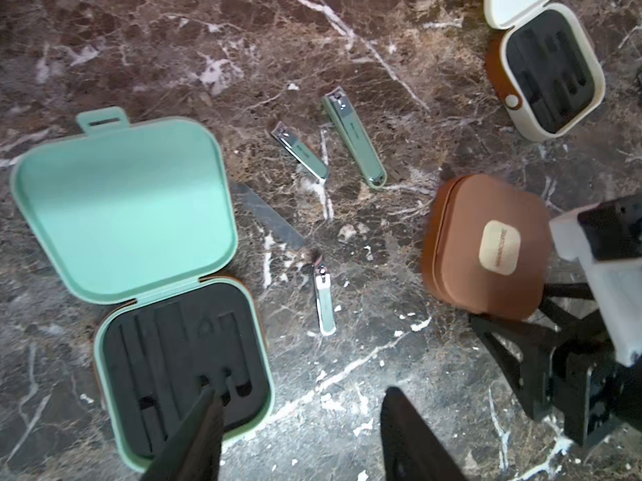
- How far must the arm move sideways so the gripper is aligned with the brown rounded-square plastic case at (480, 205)? In millimeters, please. Roughly is fine. Say it as you would aloud.
- One hundred fifty-five millimetres right.
- What's the forward offset of the brown rounded-square plastic case from the fingertips along the tool axis? In millimeters, please. Roughly is fine. Say it as you would aloud.
- Two hundred two millimetres.
